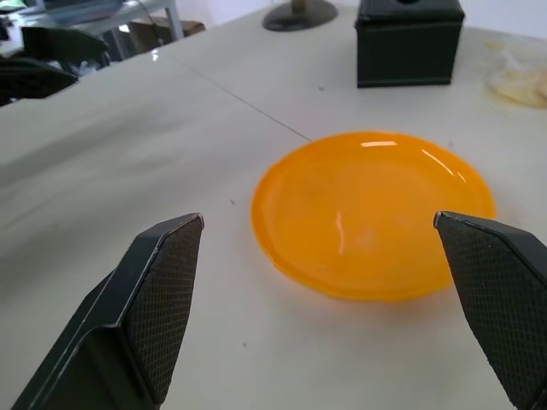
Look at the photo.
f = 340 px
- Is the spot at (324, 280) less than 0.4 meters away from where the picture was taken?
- Yes
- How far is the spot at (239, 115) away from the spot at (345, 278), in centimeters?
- Roughly 30 centimeters.
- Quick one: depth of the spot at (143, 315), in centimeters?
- It's roughly 6 centimeters from the lens.
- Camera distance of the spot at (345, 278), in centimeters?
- The camera is 24 centimeters from the spot at (345, 278).
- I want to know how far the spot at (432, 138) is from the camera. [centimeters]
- Around 37 centimeters.
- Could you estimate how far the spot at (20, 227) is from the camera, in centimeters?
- 35 centimeters.
